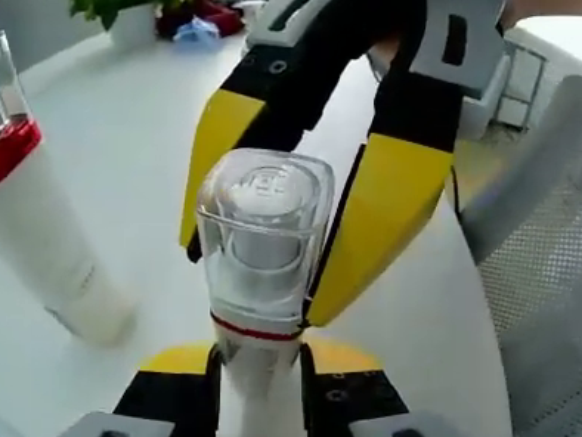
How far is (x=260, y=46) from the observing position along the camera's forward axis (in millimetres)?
93

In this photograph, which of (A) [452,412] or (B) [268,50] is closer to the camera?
(B) [268,50]

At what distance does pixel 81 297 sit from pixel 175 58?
61.5 cm

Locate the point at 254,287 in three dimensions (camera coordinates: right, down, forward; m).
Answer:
(-0.008, 0.015, 0.068)

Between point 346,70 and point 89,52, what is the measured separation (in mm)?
837

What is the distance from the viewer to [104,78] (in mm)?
506

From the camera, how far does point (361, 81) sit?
47.2 cm

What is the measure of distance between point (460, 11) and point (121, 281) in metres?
0.228

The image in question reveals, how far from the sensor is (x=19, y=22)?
1417 mm

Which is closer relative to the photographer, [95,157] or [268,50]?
[268,50]

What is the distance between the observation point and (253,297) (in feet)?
0.229

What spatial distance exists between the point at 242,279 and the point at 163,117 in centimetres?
35.5

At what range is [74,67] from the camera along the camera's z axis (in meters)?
0.629

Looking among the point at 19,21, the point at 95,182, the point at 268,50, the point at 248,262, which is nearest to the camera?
the point at 248,262

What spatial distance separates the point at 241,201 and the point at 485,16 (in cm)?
9.7

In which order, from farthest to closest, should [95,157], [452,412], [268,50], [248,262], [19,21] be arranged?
[19,21] → [95,157] → [452,412] → [268,50] → [248,262]

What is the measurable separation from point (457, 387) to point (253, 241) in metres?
0.162

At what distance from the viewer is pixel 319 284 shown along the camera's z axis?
6.8 cm

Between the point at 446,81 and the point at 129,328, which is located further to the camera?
the point at 129,328

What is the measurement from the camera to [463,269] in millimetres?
204

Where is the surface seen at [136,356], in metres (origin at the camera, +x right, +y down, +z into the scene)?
(-0.084, 0.079, 0.148)

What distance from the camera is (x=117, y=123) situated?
349 millimetres

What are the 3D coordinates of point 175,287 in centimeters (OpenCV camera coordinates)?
(-7.2, 4.4, 18.5)
